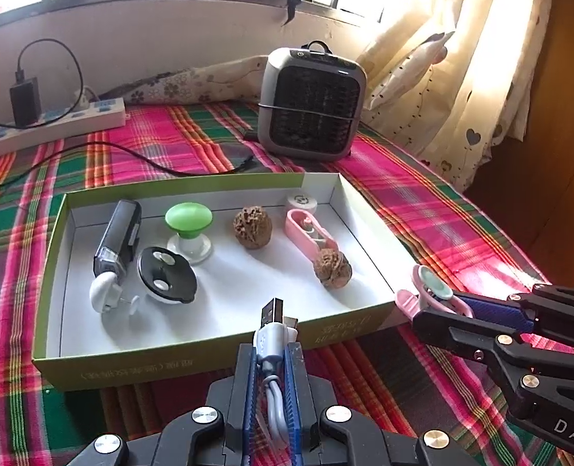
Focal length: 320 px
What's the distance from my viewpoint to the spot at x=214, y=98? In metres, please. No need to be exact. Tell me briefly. The spot at x=214, y=98 is at a depth of 0.50 metres.
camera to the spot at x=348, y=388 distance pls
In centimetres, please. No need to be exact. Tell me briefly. The spot at x=348, y=388 sits 17 centimetres from the camera.
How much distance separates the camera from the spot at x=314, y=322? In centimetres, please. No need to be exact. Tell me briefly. The distance from the camera to the spot at x=314, y=322 is 16 centimetres.
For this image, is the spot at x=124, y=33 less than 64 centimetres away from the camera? yes
